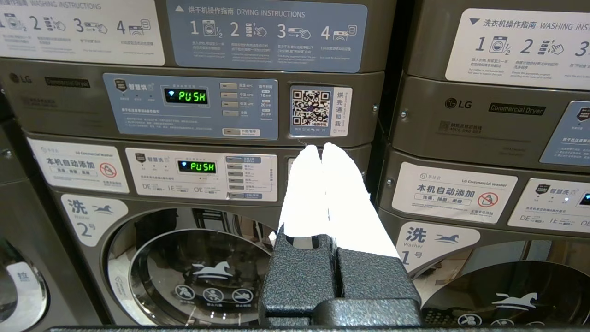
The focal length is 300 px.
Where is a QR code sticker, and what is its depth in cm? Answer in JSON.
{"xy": [310, 105], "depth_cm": 49.2}
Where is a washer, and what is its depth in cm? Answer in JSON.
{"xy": [171, 205], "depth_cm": 60.3}
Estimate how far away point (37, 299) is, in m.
0.82
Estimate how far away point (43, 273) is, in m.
0.77
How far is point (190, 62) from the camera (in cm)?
45.7
